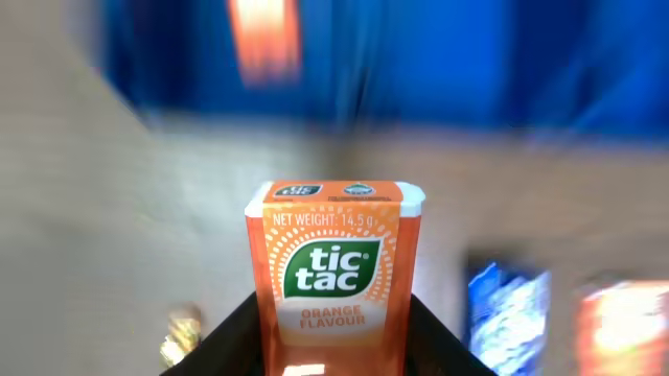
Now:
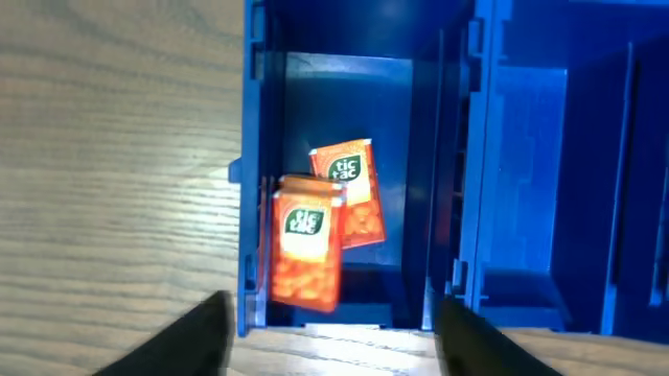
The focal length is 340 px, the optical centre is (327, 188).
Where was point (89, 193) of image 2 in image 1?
out of view
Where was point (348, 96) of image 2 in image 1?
out of view
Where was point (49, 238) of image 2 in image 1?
out of view
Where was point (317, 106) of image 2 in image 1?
out of view
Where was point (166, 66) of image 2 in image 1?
out of view
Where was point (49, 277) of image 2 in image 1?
out of view
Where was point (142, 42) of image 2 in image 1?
out of view
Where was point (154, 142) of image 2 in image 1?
out of view
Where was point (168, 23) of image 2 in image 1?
out of view
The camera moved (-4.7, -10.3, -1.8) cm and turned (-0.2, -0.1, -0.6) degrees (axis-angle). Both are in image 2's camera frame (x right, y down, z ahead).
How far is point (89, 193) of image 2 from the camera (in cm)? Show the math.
Match in image 1: out of view, so can't triangulate
Depth by eye ≈ 20.1 cm
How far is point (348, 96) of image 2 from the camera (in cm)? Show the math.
Match in image 1: out of view, so can't triangulate
Depth by eye ≈ 20.7 cm
